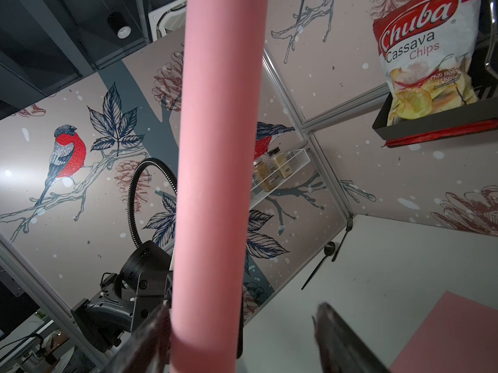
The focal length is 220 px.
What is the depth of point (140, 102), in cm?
73.5
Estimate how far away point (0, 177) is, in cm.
62.4
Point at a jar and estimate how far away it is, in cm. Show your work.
Location: (279, 157)
Edges: (273, 149), (289, 175)
Span in the image = √((289 − 273)² + (175 − 149)²) = 31 px
True span ≈ 10.6 cm
Depth = focal length × true span / span in the image = 220 × 10.6 / 31 = 75.2 cm
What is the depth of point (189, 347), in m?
0.082
